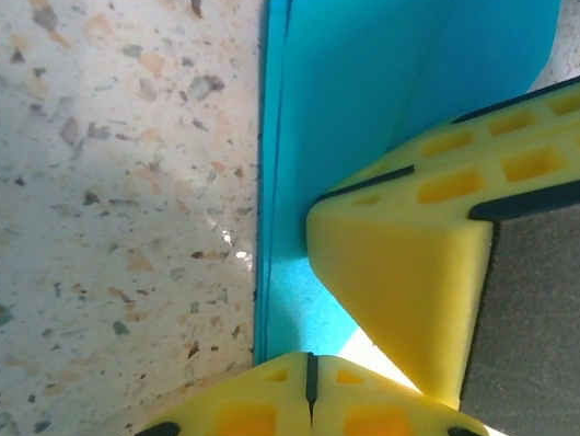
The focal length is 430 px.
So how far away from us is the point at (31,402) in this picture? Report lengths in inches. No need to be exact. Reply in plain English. The point at (31,402) lies at roughly 3 in from the camera.
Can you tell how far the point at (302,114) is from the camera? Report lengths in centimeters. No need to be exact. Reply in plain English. Along the camera's viewing axis, the point at (302,114) is 8 cm out.
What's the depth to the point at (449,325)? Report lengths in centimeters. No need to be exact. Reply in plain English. In camera coordinates, the point at (449,325) has a depth of 6 cm.
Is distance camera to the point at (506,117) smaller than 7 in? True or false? true
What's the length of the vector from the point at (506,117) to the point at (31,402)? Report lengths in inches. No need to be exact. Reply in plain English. The real-world distance between the point at (506,117) and the point at (31,402) is approximately 4 in.
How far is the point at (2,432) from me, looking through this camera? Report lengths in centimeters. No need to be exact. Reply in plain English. The distance from the camera to the point at (2,432) is 7 cm.
